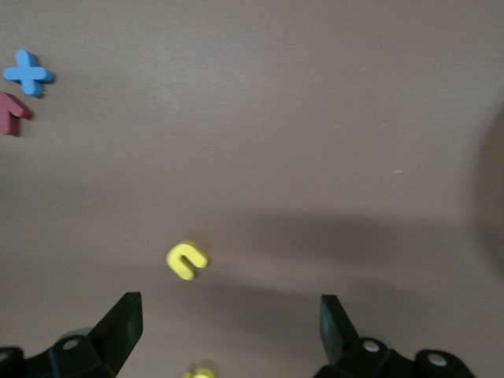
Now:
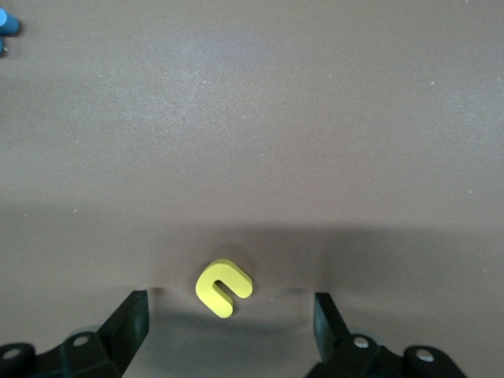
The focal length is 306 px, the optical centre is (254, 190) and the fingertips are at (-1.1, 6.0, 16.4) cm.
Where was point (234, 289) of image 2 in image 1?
[195, 262]
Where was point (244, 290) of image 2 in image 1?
[201, 263]
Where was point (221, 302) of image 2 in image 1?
[185, 270]
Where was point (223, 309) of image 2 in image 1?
[186, 274]
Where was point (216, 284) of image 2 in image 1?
[182, 258]
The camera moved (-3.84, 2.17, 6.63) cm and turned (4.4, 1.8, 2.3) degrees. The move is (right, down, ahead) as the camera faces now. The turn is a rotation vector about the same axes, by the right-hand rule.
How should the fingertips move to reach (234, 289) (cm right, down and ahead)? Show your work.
In image 1: (195, 262)
Lens distortion: small
With the camera's turn undone = (195, 262) rotated by (-4.4, -1.8, -2.3) degrees = (187, 290)
Shift in x = 187 − 234 = -47 px
Pixels from centre = 187 − 254 = -67 px
Depth = (focal length × move right − pixels from centre × move ahead) ÷ shift = (306 × (-3.84) − (-67) × 6.63) ÷ (-47) = (-1175.04 − (-444.21)) ÷ (-47) = -730.83 ÷ (-47) = 15.5 cm
Right of the camera = (x − centre x) × depth ÷ focal length = (234 − 254) × 15.5 ÷ 306 = -1.0 cm
Down from the camera = (y − centre y) × depth ÷ focal length = (289 − 190) × 15.5 ÷ 306 = 5.0 cm
Offset = (right, down, depth) − fingertips = (-1.0, 5.0, 15.5) − (-1.1, 6.0, 16.4) = (0.1, -1.0, -0.9) cm
Would the fingertips close on that exact spot? yes
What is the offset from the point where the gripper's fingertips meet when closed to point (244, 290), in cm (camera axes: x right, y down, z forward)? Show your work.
In image 1: (201, 263)
Lens distortion: small
With the camera's turn undone = (201, 263) rotated by (-4.4, -1.8, -2.3) degrees = (193, 291)
Shift in x = 193 − 244 = -51 px
Pixels from centre = 193 − 254 = -61 px
Depth = (focal length × move right − pixels from centre × move ahead) ÷ shift = (306 × (-3.84) − (-61) × 6.63) ÷ (-51) = (-1175.04 − (-404.43)) ÷ (-51) = -770.61 ÷ (-51) = 15.1 cm
Right of the camera = (x − centre x) × depth ÷ focal length = (244 − 254) × 15.1 ÷ 306 = -0.5 cm
Down from the camera = (y − centre y) × depth ÷ focal length = (290 − 190) × 15.1 ÷ 306 = 4.9 cm
Offset = (right, down, depth) − fingertips = (-0.5, 4.9, 15.1) − (-1.1, 6.0, 16.4) = (0.6, -1.1, -1.3) cm
Would the fingertips close on that exact spot? maybe
